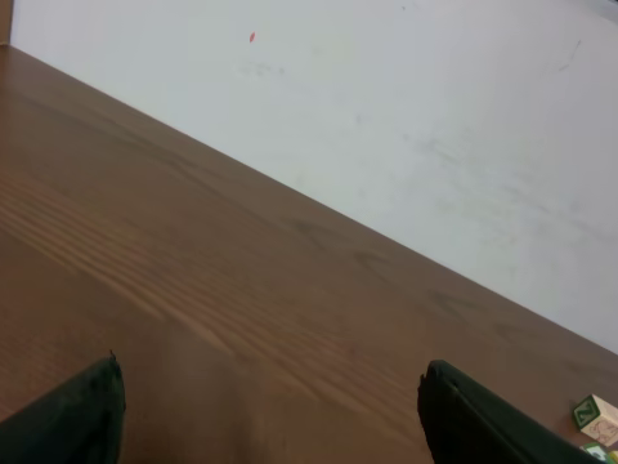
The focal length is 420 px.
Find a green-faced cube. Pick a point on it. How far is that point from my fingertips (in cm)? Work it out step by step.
Where the fingertips would meet: at (269, 380), depth ≈ 9.5 cm
Green-faced cube: at (598, 418), depth ≈ 40.4 cm
Ahead = object depth - fingertip depth = 40.4 - 9.5 = 30.9 cm
Right of the fingertips ≈ 31.8 cm
Down from the fingertips ≈ 14.8 cm
Distance = √(ahead² + right² + down²) = √(30.9² + 31.8² + 14.8²) = 46.7 cm
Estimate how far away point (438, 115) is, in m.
0.53
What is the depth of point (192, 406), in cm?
26.9
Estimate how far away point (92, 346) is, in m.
0.27
